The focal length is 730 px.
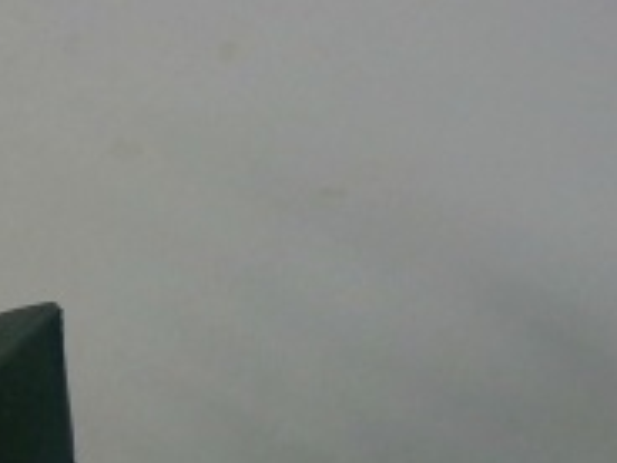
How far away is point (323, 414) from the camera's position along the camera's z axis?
0.164 metres

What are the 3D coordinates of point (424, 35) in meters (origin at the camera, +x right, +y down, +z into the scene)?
(0.035, -0.058, 0.222)

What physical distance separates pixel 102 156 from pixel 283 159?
0.051m

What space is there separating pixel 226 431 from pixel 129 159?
83 millimetres

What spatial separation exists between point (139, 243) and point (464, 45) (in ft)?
0.363

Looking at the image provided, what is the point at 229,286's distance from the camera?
0.600ft

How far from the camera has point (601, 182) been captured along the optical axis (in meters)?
0.192

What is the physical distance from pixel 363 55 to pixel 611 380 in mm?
115

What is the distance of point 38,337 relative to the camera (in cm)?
8.4

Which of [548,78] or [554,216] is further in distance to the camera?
[548,78]

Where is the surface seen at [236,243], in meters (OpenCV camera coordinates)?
(-0.019, 0.003, 0.189)

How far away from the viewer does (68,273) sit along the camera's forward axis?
0.616 ft

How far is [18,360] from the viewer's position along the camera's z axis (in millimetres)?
80

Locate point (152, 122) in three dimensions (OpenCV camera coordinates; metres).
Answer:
(-0.044, -0.031, 0.211)

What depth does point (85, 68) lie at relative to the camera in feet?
0.733

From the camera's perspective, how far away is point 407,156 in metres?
0.200

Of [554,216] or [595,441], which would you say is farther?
[554,216]

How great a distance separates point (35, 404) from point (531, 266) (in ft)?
0.429

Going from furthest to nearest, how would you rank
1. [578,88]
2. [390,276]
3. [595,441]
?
[578,88]
[390,276]
[595,441]

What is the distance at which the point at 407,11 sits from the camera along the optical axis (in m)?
0.227

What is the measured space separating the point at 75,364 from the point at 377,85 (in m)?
0.113

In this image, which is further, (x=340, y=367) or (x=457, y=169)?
(x=457, y=169)

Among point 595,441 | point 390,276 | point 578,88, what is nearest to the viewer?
point 595,441
